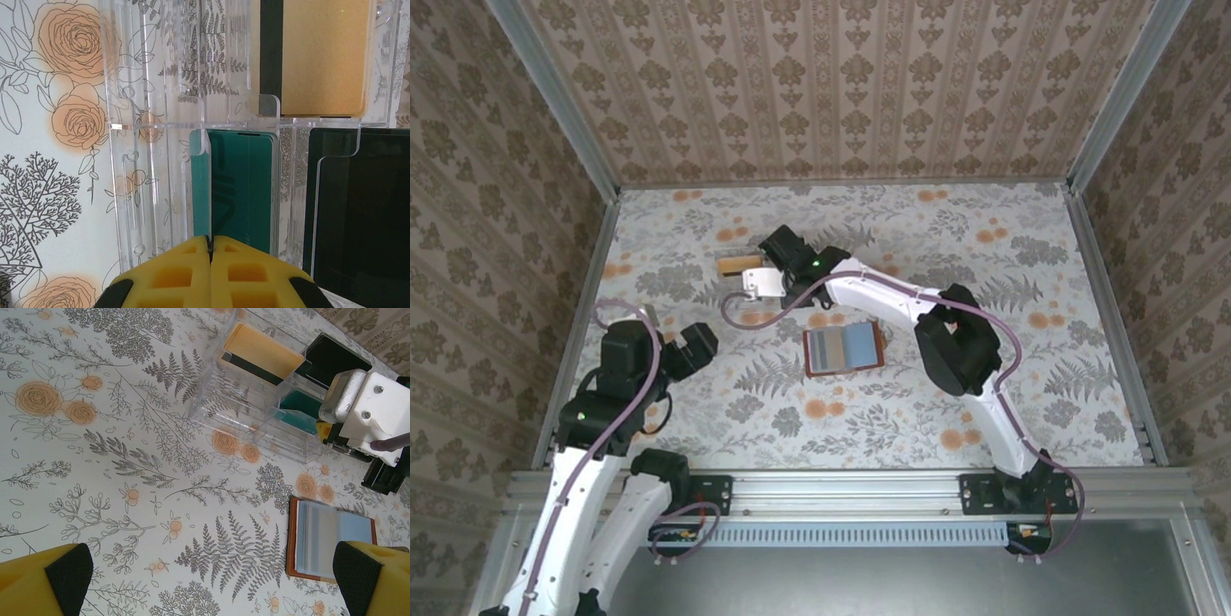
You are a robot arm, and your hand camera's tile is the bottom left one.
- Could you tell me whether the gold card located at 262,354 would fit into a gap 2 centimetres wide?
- nope
